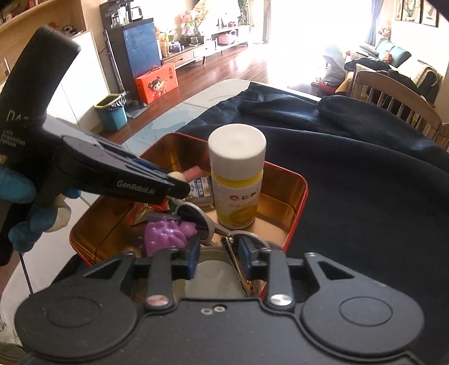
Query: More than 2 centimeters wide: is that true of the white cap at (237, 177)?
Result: Yep
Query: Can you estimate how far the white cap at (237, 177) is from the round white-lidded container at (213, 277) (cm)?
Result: 8.9 centimeters
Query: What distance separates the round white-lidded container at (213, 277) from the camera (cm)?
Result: 17.2 centimeters
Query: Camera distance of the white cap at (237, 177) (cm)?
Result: 16.7 centimeters
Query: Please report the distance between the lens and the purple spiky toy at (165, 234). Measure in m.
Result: 0.176 meters
